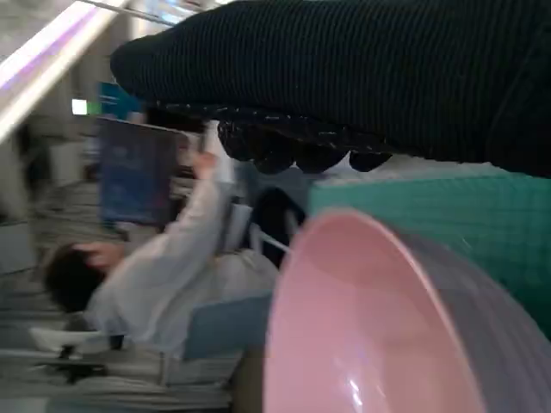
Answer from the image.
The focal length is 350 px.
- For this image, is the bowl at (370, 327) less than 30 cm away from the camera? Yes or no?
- Yes
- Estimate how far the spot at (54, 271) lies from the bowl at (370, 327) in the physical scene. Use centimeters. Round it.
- 113 cm
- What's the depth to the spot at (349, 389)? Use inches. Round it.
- 9 in
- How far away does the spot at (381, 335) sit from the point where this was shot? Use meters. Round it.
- 0.21 m
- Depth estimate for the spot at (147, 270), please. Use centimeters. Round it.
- 99 cm
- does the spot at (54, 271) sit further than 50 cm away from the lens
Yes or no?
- Yes
